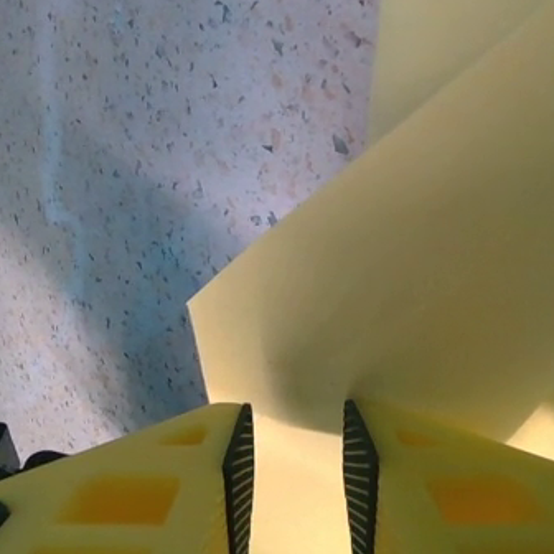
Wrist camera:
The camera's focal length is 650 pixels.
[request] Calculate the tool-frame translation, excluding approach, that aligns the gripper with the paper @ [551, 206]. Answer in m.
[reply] It's 0.033 m to the right and 0.033 m up in the gripper's frame.
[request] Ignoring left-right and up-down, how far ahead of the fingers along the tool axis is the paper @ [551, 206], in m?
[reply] Looks like 0.008 m.
